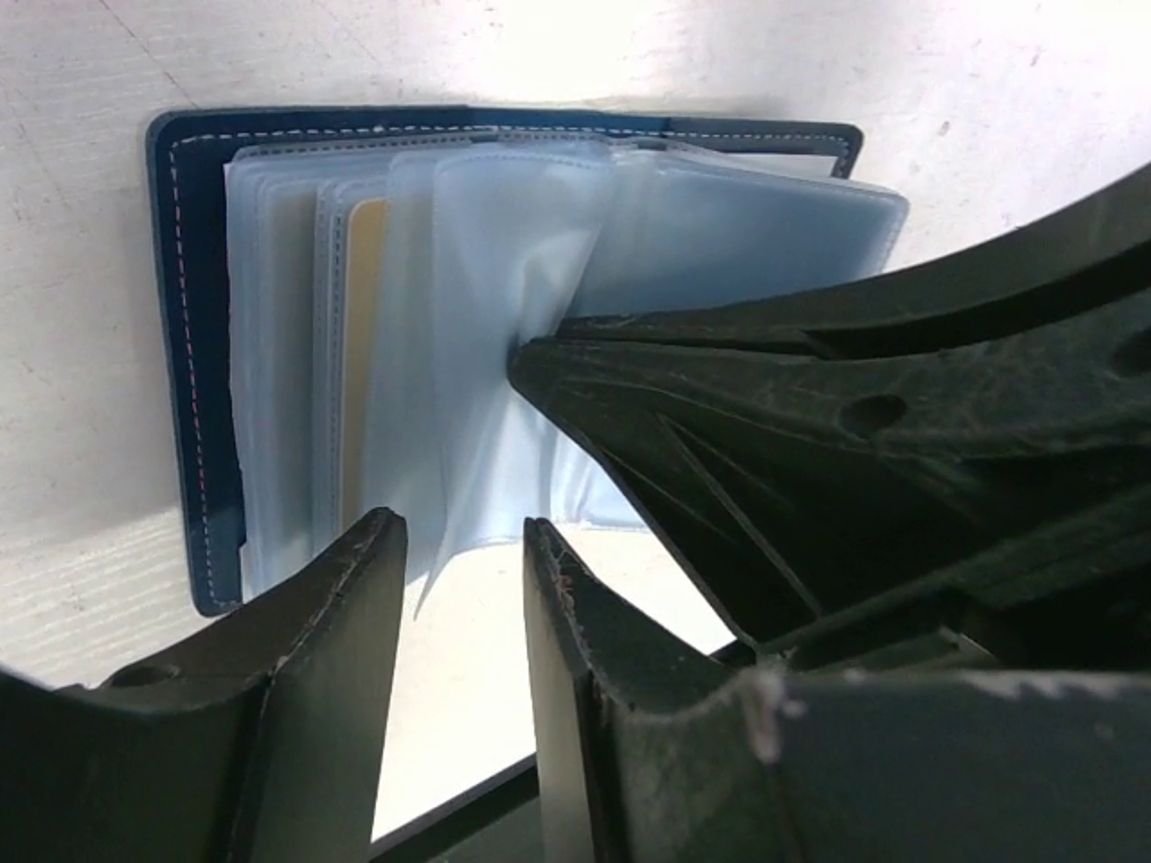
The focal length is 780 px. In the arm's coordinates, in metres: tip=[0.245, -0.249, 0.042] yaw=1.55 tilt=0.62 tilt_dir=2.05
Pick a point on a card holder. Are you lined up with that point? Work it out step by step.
Card holder: at (196, 139)
Going straight down, the gripper lands at: (405, 468)
Error right in the picture ≈ -0.027 m
Error up in the picture ≈ 0.068 m
Picture right, in the arm's axes = (cos(yaw), sin(yaw)) = (cos(1.55), sin(1.55)) = (0.021, 1.000)
Picture up, in the arm's axes = (-sin(yaw), cos(yaw)) = (-1.000, 0.021)
Move = error right · picture right + error up · picture up = -0.027 · (0.021, 1.000) + 0.068 · (-1.000, 0.021) = (-0.069, -0.026) m
New position = tip + move = (0.245, -0.249) + (-0.069, -0.026) = (0.176, -0.275) m
Length of the move = √((-0.069)² + (-0.026)²) = 0.074 m
Lined up (within 0.02 m)? 0.074 ≥ 0.02, so no
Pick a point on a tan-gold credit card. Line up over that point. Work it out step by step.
Tan-gold credit card: at (365, 220)
Going straight down, the gripper lands at: (405, 468)
Error right in the picture ≈ -0.007 m
Error up in the picture ≈ 0.056 m
Picture right, in the arm's axes = (cos(yaw), sin(yaw)) = (cos(1.55), sin(1.55)) = (0.021, 1.000)
Picture up, in the arm's axes = (-sin(yaw), cos(yaw)) = (-1.000, 0.021)
Move = error right · picture right + error up · picture up = -0.007 · (0.021, 1.000) + 0.056 · (-1.000, 0.021) = (-0.056, -0.006) m
New position = tip + move = (0.245, -0.249) + (-0.056, -0.006) = (0.189, -0.255) m
Length of the move = √((-0.056)² + (-0.006)²) = 0.056 m
Lined up already (within 0.02 m)? 0.056 ≥ 0.02, so no
